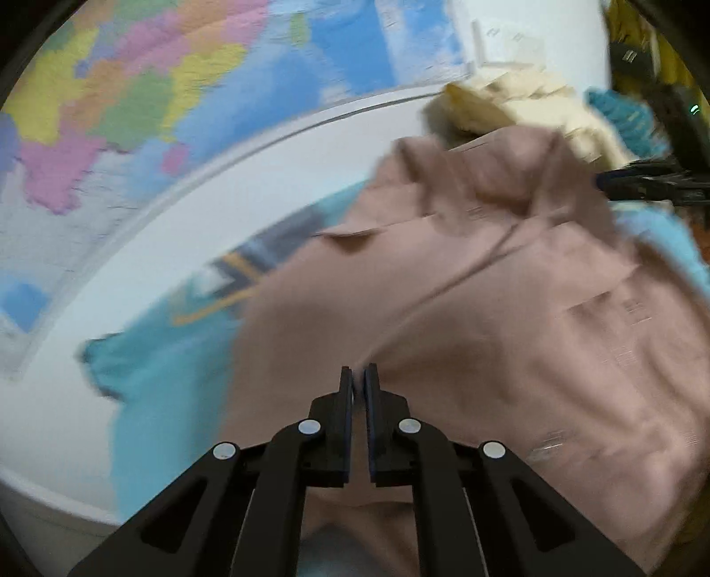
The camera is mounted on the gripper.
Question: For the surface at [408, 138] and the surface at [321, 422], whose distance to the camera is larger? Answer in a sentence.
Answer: The surface at [408, 138], it's more distant.

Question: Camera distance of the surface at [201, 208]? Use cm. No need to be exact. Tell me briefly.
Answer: Maybe 26 centimetres.

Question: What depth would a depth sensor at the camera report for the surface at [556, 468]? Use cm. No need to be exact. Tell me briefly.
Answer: 10 centimetres or so.

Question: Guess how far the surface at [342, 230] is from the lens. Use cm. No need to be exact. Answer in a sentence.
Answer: The camera is 27 centimetres from the surface at [342, 230].

